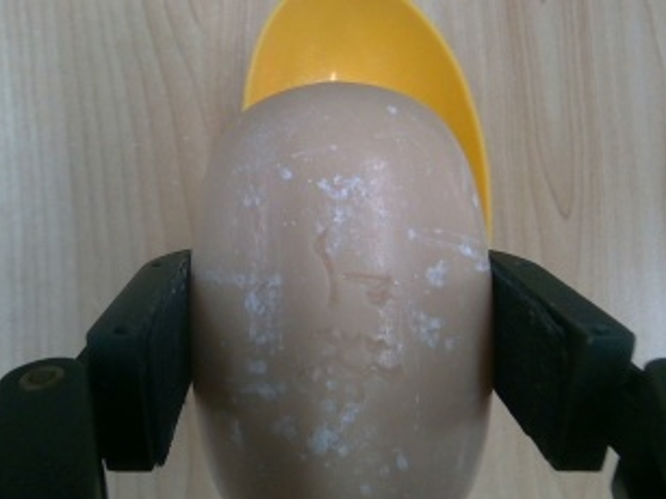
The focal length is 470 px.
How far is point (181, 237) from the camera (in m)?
0.19
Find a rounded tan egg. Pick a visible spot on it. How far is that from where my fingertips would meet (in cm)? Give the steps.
Where the fingertips would meet: pixel (335, 287), depth ≈ 11.2 cm
Rounded tan egg: pixel (341, 270), depth ≈ 6.9 cm
Ahead = object depth − fingertip depth = 6.9 − 11.2 = -4.3 cm
Right of the fingertips ≈ -0.3 cm
Down from the fingertips ≈ -0.5 cm
Distance = √(ahead² + right² + down²) = √((-4.3)² + (-0.3)² + (-0.5)²) = 4.3 cm
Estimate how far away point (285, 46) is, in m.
0.16
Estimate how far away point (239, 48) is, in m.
0.20
